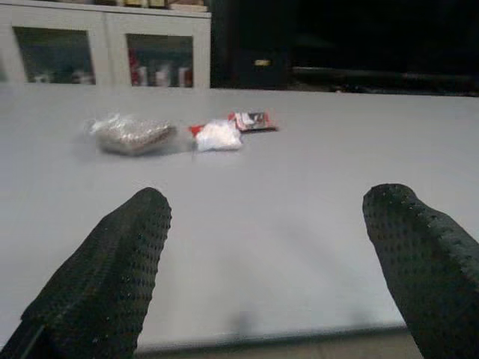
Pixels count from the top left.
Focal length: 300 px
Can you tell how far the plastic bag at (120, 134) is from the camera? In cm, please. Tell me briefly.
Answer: Estimated at 38.3 cm.
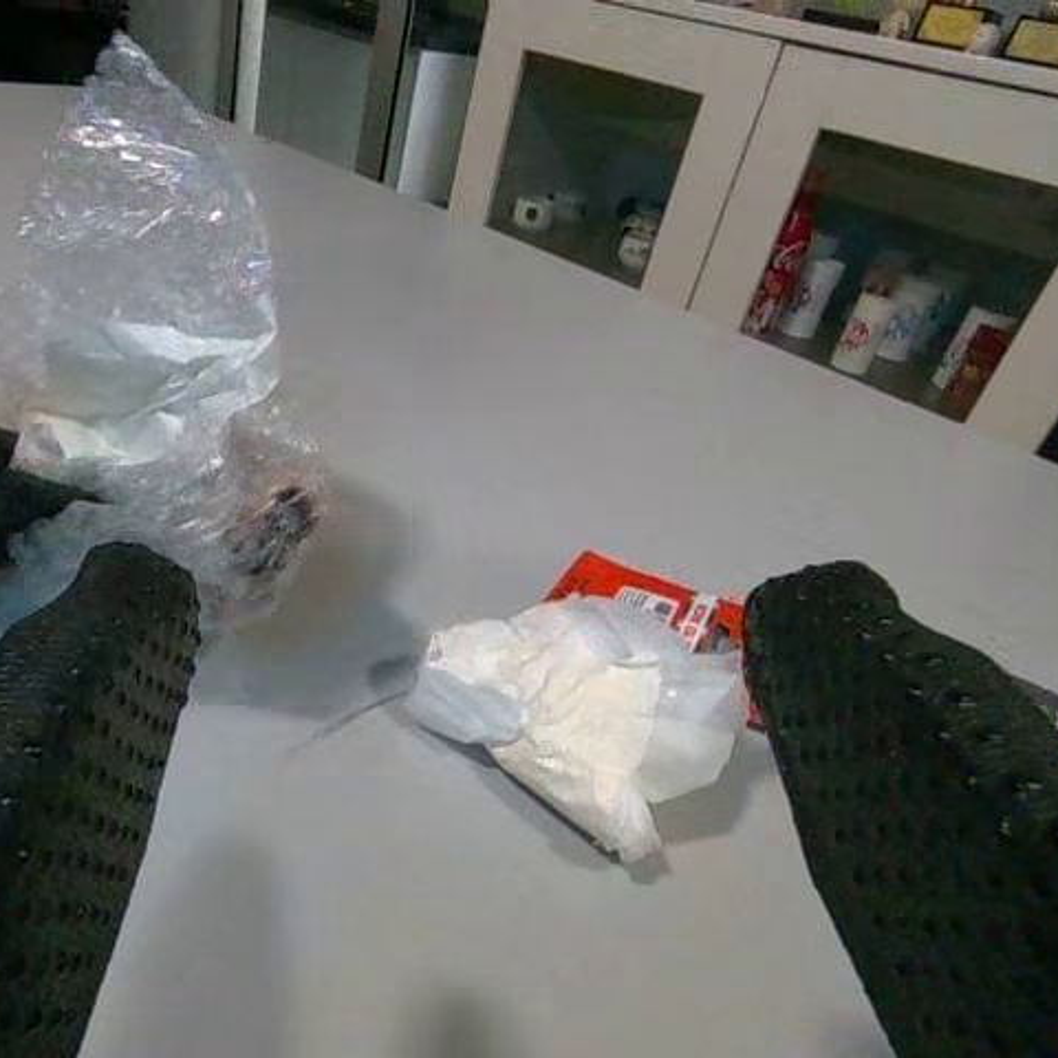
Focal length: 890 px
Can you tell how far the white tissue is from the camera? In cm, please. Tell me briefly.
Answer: Estimated at 20.2 cm.
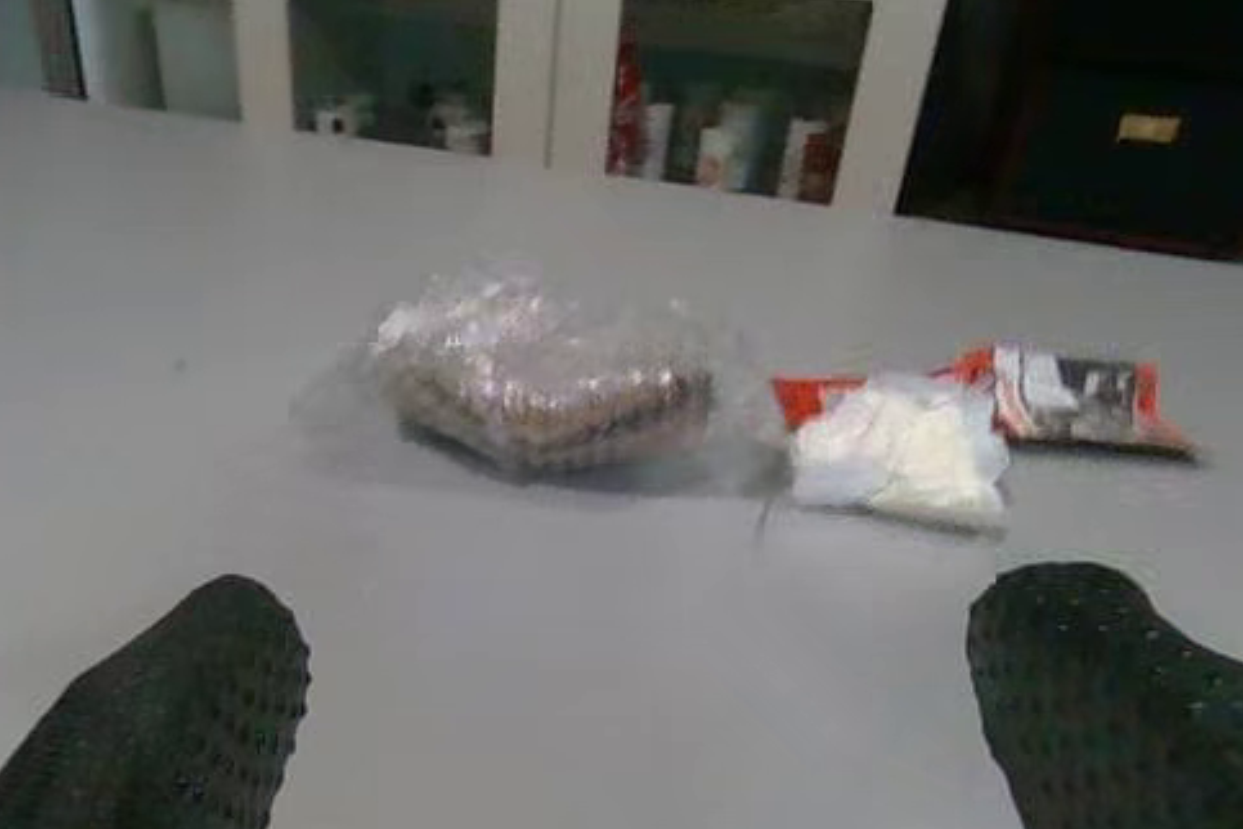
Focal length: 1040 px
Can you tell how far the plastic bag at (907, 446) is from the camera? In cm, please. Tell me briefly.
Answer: Estimated at 31.5 cm.
